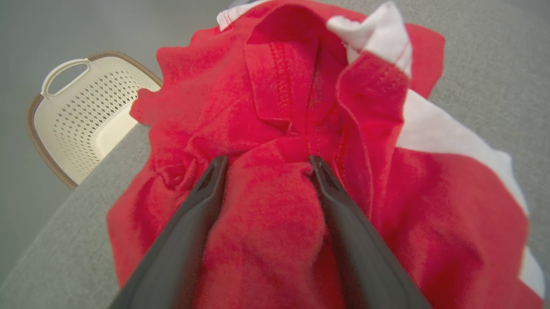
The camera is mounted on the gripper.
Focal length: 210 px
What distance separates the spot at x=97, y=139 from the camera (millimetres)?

487 mm

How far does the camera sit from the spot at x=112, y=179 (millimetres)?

129 mm

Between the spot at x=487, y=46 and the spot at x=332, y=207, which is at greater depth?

The spot at x=487, y=46

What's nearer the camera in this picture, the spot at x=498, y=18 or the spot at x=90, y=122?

The spot at x=498, y=18

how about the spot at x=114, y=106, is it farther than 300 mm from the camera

Yes

